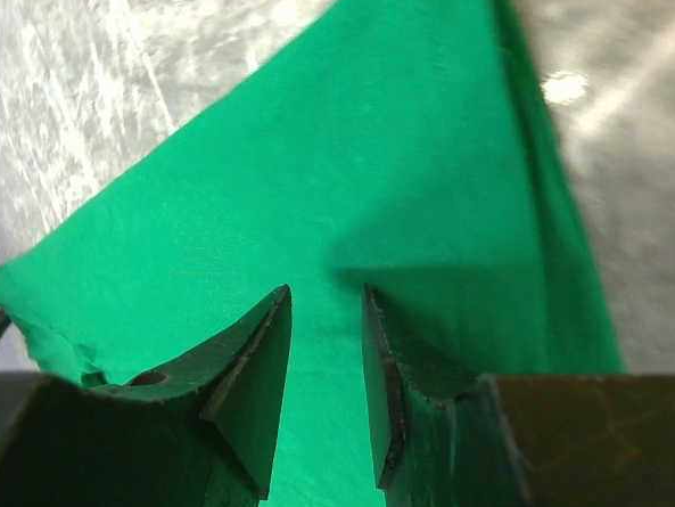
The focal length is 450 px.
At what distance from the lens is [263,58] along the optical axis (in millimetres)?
152

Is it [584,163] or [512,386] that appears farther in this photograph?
[584,163]

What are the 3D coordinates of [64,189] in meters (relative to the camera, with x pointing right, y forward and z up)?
(-0.191, 0.312, 0.045)

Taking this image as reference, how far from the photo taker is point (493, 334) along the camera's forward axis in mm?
126

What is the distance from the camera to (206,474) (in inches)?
2.66

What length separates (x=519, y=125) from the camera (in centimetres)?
10.4

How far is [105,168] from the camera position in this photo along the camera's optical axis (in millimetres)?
258

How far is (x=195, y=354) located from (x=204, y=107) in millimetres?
123

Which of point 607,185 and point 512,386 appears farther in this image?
point 607,185

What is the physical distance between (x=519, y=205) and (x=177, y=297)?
0.193 meters

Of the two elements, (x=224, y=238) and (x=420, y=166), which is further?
(x=224, y=238)

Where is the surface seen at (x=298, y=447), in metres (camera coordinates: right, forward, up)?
(-0.018, 0.210, -0.090)

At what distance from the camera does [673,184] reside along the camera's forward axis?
0.089 m

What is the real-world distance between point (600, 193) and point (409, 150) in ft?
0.160

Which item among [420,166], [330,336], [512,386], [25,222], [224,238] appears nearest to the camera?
[512,386]

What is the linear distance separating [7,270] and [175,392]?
48.8cm

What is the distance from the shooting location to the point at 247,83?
0.159 m

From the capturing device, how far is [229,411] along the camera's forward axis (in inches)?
3.03

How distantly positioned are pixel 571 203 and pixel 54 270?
389mm

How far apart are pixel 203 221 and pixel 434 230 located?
0.116m

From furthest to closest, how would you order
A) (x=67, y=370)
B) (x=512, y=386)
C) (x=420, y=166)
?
(x=67, y=370)
(x=420, y=166)
(x=512, y=386)

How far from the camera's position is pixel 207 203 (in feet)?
0.645

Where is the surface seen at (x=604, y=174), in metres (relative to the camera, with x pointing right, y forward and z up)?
(0.059, 0.096, 0.017)
